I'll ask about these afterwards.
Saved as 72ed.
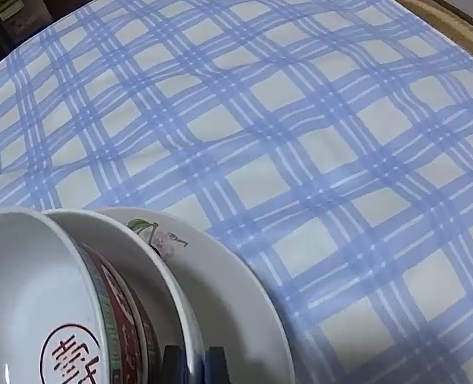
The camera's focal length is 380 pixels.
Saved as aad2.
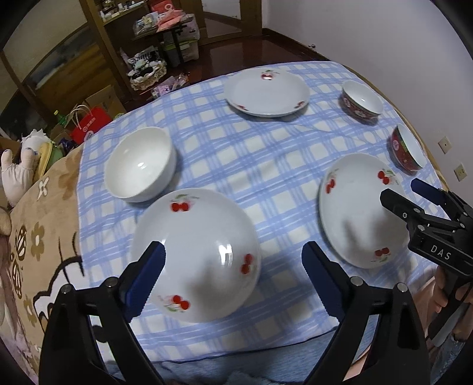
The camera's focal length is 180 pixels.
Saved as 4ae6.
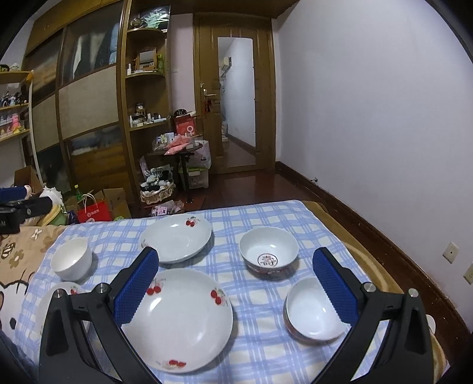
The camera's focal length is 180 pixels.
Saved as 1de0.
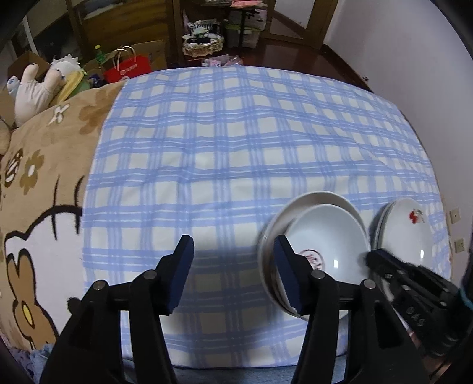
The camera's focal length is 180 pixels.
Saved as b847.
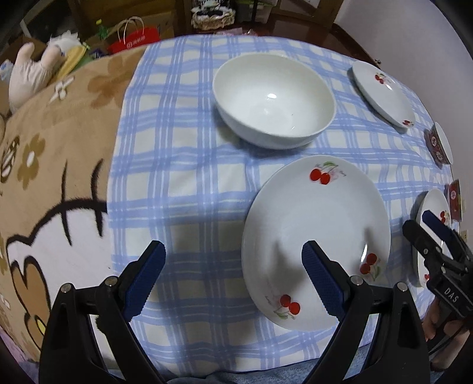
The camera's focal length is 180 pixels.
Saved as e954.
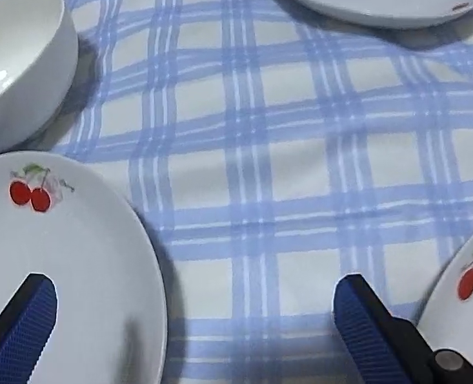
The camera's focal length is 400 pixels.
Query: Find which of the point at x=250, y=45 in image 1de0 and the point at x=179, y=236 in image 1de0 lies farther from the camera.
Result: The point at x=250, y=45 in image 1de0 is further.
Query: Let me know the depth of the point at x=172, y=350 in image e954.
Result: 16.9 cm from the camera.
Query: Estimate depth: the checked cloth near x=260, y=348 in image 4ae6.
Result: Approximately 18.9 cm.
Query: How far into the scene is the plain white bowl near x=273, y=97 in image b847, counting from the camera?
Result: That's 21.7 cm.
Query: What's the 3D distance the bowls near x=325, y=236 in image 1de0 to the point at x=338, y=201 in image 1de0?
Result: It comes to 4.1 cm.
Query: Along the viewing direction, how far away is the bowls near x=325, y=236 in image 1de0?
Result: Maybe 18.1 cm.
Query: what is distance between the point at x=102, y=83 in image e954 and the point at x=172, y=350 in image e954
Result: Looks like 17.5 cm.
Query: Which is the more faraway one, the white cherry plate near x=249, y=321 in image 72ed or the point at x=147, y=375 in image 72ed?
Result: The white cherry plate near x=249, y=321 in image 72ed is deeper.
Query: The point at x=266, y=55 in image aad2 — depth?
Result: Close to 127.6 cm.
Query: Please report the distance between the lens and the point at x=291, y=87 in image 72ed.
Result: Approximately 25.6 cm.
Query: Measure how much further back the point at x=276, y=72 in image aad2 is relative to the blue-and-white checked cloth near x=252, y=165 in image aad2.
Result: Around 9.2 cm, I think.
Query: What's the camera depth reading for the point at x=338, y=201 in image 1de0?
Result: That's 17.9 cm.
